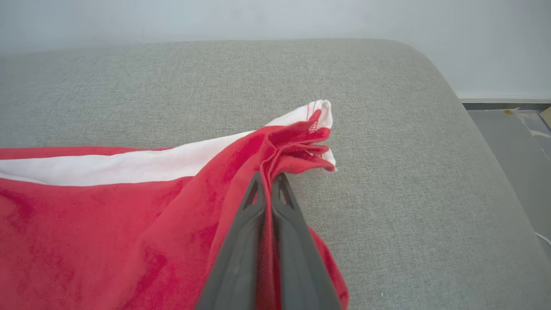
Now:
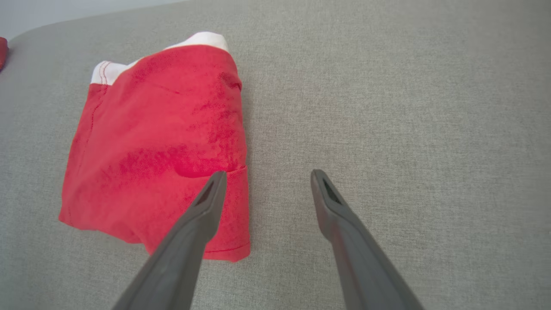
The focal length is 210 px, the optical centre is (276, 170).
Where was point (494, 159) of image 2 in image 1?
[331, 224]
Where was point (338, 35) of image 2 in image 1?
[197, 100]
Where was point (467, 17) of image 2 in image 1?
[319, 78]
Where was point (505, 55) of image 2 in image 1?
[348, 116]
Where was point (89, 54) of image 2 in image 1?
out of view
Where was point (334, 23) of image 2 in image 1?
[195, 87]
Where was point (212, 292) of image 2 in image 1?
out of view
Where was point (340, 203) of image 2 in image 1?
on the gripper
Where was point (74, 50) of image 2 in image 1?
out of view
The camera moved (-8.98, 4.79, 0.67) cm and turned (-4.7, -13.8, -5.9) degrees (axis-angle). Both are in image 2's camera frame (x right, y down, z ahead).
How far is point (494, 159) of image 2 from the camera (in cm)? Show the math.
Same point in image 1: (331, 224)
Lens distortion: too large to triangulate
Depth ≈ 16.2 cm
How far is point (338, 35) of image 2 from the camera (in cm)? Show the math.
Same point in image 1: (197, 100)
Lens distortion: small
Corrected for the turn = (197, 100) rotated by (4.7, 13.8, 5.9) degrees = (257, 80)
Shift in x = 257 - 338 = -81 px
Pixels from centre = 257 - 276 = -19 px
Depth = (focal length × move right - pixels from centre × move ahead) / shift = (210 × (-8.98) - (-19) × 0.67) / (-81) = (-1885.8 - (-12.73)) / (-81) = -1873.07 / (-81) = 23.1 cm
